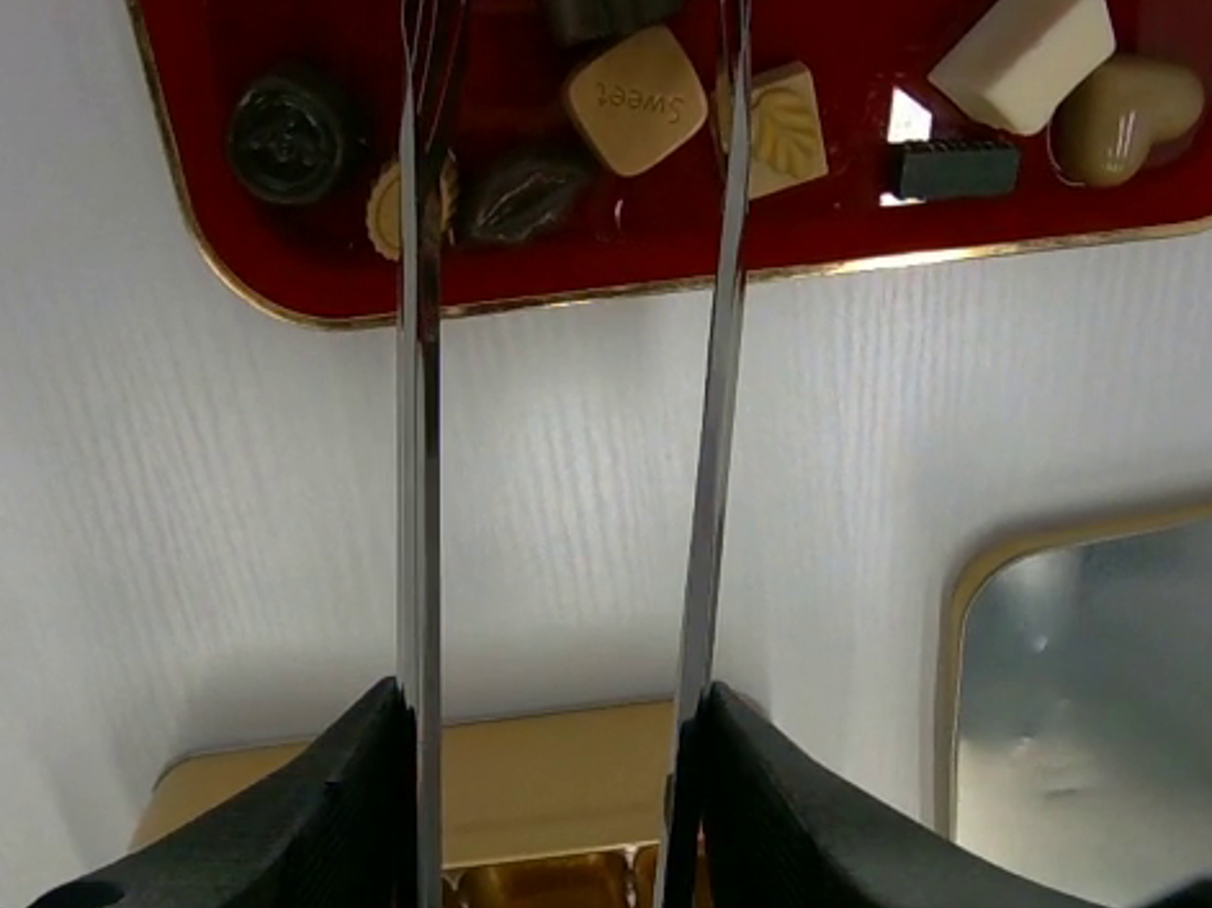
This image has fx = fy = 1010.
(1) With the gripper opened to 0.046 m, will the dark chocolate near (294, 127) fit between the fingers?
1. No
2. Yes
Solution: 2
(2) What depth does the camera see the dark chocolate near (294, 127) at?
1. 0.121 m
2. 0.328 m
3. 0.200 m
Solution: 3
